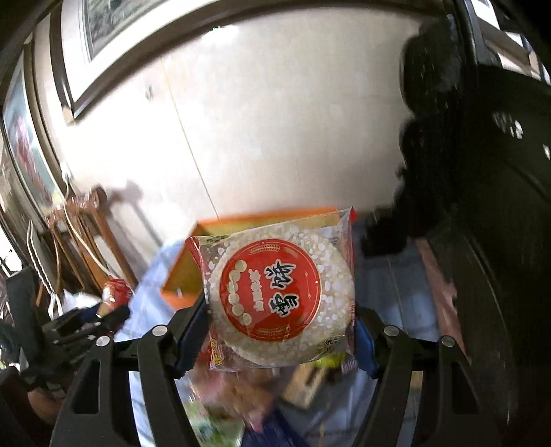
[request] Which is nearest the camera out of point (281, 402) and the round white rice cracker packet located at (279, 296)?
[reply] round white rice cracker packet located at (279, 296)
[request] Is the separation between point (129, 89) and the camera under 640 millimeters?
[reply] yes
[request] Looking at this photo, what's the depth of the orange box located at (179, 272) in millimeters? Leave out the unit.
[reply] 405
